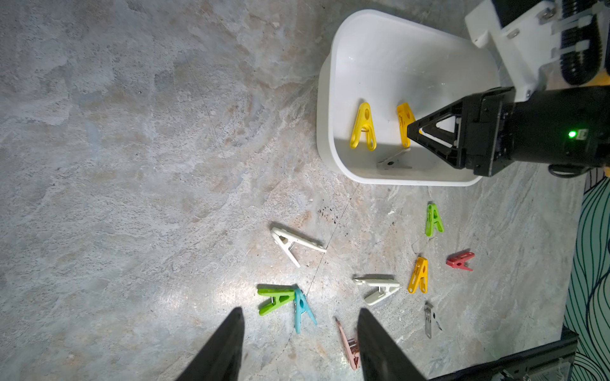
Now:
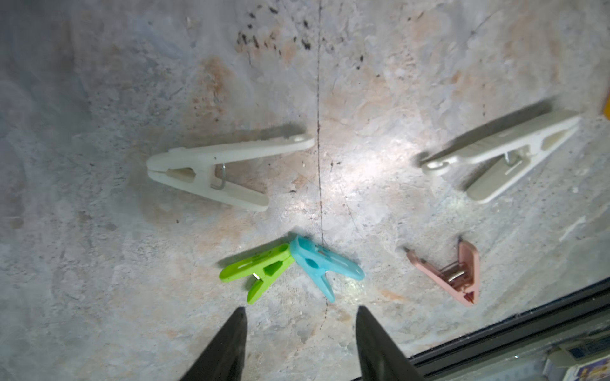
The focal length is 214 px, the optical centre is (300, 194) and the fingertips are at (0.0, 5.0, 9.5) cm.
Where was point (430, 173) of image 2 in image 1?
[355, 283]
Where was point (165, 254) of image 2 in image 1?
[239, 267]
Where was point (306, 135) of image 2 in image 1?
[323, 247]
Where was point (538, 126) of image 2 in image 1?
[389, 281]
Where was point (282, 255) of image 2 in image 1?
[290, 293]
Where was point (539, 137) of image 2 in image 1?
[388, 286]
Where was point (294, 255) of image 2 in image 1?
[296, 295]
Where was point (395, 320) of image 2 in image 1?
[315, 371]
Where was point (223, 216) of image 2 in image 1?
[276, 262]
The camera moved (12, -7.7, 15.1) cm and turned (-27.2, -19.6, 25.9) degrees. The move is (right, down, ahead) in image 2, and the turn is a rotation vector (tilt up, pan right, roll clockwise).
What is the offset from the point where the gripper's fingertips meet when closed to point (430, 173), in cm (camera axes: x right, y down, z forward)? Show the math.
Same point in image 1: (355, 283)
Lens distortion: small, but non-square pixels can throw off triangulation
Depth ≈ 12.0 cm
Right of the camera = (x - centre x) * depth / focal length = (430 - 300) * 12.0 / 214 = 7.3 cm
Down from the camera = (y - centre y) * depth / focal length = (173 - 194) * 12.0 / 214 = -1.2 cm
Offset = (right, down, depth) - fingertips = (7.3, -1.2, 12.0) - (0.0, 5.0, 9.5) = (7.3, -6.2, 2.5) cm
Between the fingers? no
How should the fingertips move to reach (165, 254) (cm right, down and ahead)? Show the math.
Same point in image 1: (239, 267)
Lens distortion: small
Corrected for the turn = (239, 267) rotated by (27.2, 19.6, -25.9) degrees = (327, 166)
Disparity in x = 327 - 165 = 162 px
Pixels from centre = 327 - 300 = 27 px
Depth = (focal length * move right - pixels from centre * move ahead) / disparity = (214 * 12 - 27 * 15.1) / 162 = (2568 - 407.7) / 162 = 2160.3 / 162 = 13.3 cm
Right of the camera ≈ -8.5 cm
Down from the camera ≈ 3.5 cm
Offset = (right, down, depth) - fingertips = (-8.5, 3.5, 13.3) - (0.0, 5.0, 9.5) = (-8.5, -1.5, 3.8) cm
Between the fingers? no
